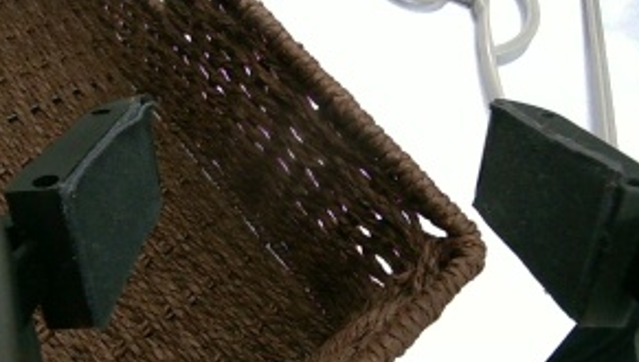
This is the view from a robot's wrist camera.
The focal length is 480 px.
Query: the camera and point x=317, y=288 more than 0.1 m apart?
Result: Yes.
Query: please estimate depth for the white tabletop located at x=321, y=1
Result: Approx. 0.332 m.
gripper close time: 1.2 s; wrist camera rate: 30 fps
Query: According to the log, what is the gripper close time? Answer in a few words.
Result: 1.2 s
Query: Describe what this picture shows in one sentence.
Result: A robot gripper's two dark jaws are held open over a brown woven basket on a bright white surface, with part of a pale metallic-looking object at the top right.
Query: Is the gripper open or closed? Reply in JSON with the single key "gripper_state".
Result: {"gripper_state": "open"}
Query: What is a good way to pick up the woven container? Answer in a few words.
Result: Pinch its braided rim gently.
